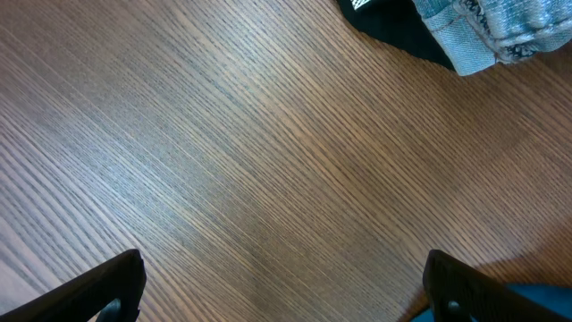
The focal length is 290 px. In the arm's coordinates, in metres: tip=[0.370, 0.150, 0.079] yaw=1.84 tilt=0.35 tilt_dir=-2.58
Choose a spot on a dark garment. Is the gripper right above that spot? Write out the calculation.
Dark garment: at (388, 18)
Spot straight below the gripper: (300, 198)
Error right in the picture ≈ 0.045 m
Error up in the picture ≈ 0.104 m
Picture right, in the arm's axes = (cos(yaw), sin(yaw)) = (cos(1.84), sin(1.84)) = (-0.266, 0.964)
Picture up, in the arm's axes = (-sin(yaw), cos(yaw)) = (-0.964, -0.266)
Move = error right × picture right + error up × picture up = 0.045 × (-0.266, 0.964) + 0.104 × (-0.964, -0.266) = (-0.112, 0.016) m
Goal = tip + move = (0.370, 0.150) + (-0.112, 0.016) = (0.258, 0.166) m
Length of the move = √((-0.112)² + 0.016²) = 0.113 m
Lined up (within 0.02 m)? 0.113 ≥ 0.02, so no
